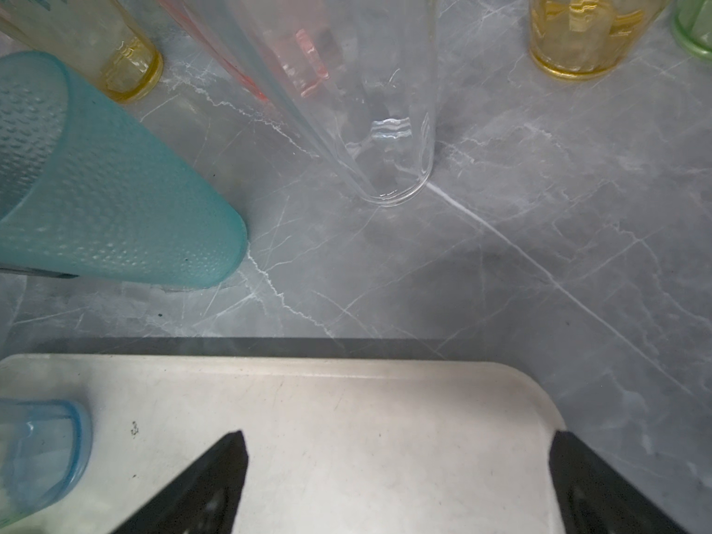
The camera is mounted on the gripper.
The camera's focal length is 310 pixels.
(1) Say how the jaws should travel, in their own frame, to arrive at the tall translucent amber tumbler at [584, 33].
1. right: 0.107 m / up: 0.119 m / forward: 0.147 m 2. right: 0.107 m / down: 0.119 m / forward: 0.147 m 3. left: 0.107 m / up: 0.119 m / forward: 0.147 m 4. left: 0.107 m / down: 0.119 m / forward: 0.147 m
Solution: 1.
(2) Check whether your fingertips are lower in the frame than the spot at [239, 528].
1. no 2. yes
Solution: 1.
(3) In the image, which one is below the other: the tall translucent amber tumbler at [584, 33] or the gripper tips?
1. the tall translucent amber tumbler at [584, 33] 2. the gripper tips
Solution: 2.
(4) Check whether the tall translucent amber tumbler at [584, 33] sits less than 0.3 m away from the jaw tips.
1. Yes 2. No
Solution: 1.
